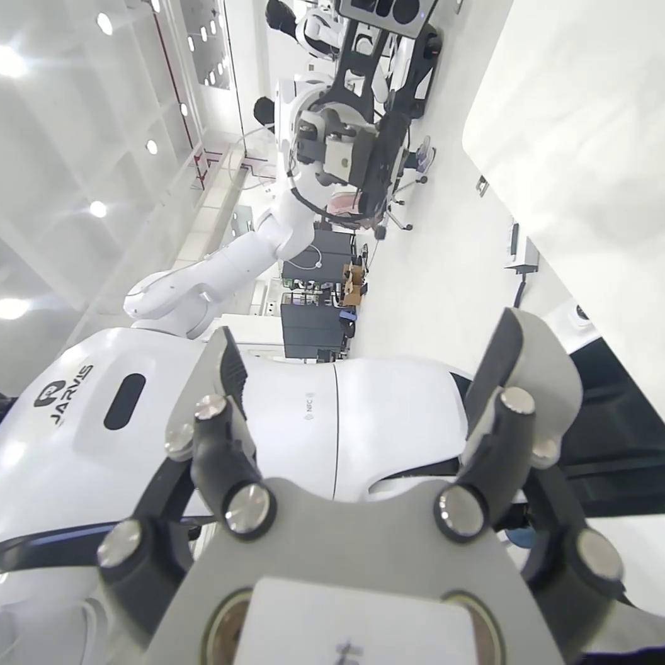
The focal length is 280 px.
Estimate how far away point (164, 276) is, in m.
0.53
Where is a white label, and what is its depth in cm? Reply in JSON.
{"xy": [294, 622], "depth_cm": 4.4}
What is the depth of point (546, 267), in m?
1.17
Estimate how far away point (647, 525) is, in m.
0.49
